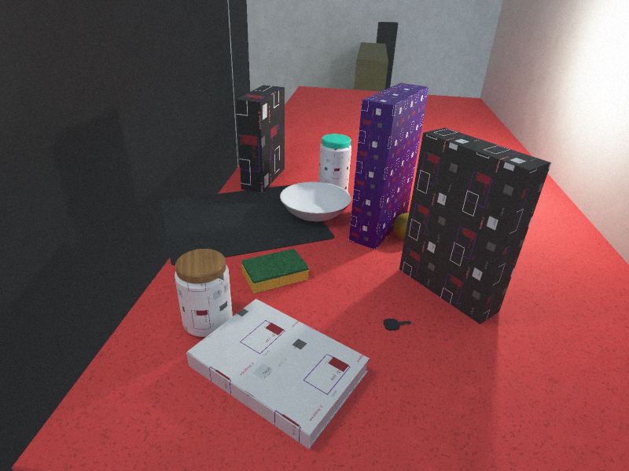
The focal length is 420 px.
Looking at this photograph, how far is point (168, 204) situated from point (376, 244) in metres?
0.50

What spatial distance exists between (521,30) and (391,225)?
1.20 m

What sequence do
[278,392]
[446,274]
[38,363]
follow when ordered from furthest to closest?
1. [38,363]
2. [446,274]
3. [278,392]

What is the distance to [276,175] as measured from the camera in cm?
114.9

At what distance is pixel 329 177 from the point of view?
1028 millimetres

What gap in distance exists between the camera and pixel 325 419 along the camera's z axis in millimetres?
514

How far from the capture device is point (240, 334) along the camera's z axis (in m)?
0.61

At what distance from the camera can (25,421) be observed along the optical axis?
37.92 inches

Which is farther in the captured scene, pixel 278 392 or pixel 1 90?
pixel 1 90

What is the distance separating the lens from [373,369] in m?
0.60

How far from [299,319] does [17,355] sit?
2.233 feet

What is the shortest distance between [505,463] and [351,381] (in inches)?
7.79

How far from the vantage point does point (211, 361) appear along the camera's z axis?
566 millimetres

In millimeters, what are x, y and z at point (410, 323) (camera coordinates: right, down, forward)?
(154, 143, 679)

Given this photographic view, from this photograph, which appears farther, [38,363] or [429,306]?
[38,363]

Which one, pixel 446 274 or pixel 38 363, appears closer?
pixel 446 274

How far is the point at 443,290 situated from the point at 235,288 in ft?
1.19

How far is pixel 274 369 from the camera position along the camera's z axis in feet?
1.83

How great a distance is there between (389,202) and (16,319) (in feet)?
2.74

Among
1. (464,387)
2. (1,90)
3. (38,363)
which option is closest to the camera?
(464,387)

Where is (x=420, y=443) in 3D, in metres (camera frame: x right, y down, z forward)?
(0.127, 0.250, 0.505)

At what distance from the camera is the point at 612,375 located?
605 millimetres

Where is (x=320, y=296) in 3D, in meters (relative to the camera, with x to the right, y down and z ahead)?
(0.010, 0.106, 0.733)
